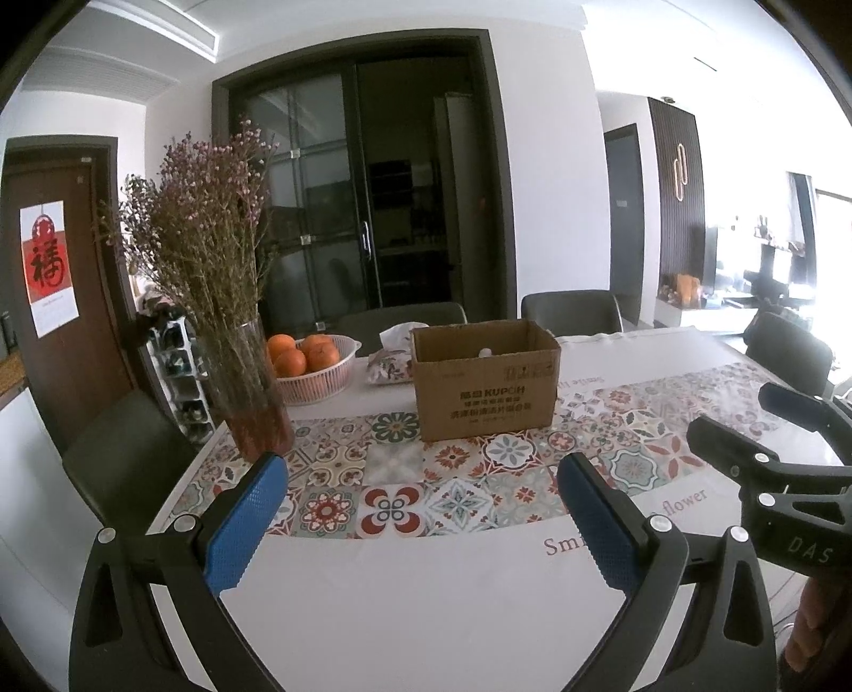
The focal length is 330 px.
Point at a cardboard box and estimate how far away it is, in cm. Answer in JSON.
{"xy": [468, 395], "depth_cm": 50.3}
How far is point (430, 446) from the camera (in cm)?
53.1
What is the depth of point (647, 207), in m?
2.290
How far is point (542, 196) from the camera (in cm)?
145.4
